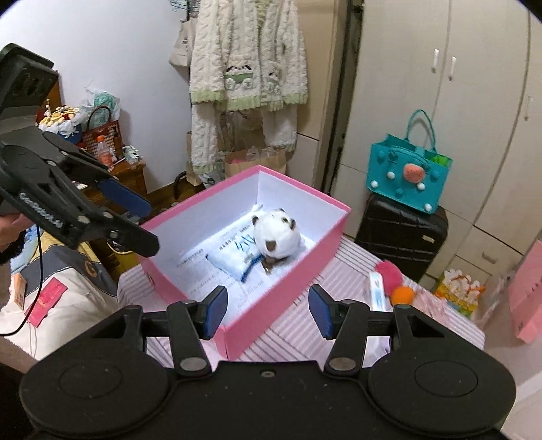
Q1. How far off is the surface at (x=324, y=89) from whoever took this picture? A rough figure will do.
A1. The surface at (x=324, y=89) lies at roughly 103 cm from the camera.

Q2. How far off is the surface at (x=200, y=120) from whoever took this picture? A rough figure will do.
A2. The surface at (x=200, y=120) lies at roughly 91 cm from the camera.

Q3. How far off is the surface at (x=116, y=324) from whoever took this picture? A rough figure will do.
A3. The surface at (x=116, y=324) lies at roughly 8 cm from the camera.

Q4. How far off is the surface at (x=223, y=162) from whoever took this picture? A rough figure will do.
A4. The surface at (x=223, y=162) lies at roughly 127 cm from the camera.

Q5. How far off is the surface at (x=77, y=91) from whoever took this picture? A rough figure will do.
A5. The surface at (x=77, y=91) lies at roughly 83 cm from the camera.

